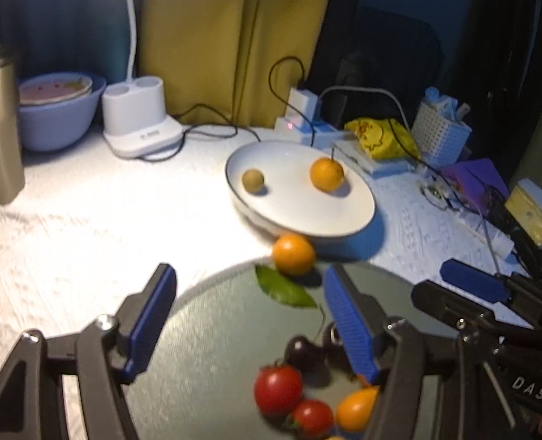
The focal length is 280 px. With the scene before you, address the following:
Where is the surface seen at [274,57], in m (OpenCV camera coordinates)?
(0.009, -0.246, 0.367)

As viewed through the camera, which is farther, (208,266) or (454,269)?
(208,266)

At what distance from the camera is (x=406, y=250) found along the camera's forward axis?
301 millimetres

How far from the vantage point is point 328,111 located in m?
0.459

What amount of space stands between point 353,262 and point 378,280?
0.107ft

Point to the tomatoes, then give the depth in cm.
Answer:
(278, 389), 13.8 cm

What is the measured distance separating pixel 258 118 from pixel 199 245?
11.33 inches

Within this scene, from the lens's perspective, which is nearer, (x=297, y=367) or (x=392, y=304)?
(x=297, y=367)

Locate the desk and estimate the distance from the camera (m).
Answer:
[27,252], 0.170 m

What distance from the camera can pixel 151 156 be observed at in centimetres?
32.2

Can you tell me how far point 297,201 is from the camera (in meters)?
0.316

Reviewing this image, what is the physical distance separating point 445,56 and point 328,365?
79.7cm

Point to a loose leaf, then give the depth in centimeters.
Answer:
(284, 292), 22.1 centimeters

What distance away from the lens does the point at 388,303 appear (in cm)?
23.6

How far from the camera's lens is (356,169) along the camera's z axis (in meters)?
0.420

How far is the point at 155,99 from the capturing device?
1.066ft

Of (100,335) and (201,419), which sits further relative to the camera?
(201,419)

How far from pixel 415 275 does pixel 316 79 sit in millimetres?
395

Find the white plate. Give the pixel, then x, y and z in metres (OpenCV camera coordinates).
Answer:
(340, 220), at (0.079, 0.002, 0.305)

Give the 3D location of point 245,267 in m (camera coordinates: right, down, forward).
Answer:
(-0.022, 0.041, 0.233)

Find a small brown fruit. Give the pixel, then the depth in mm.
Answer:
(253, 181), 300 mm

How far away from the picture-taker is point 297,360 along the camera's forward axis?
16.3 cm
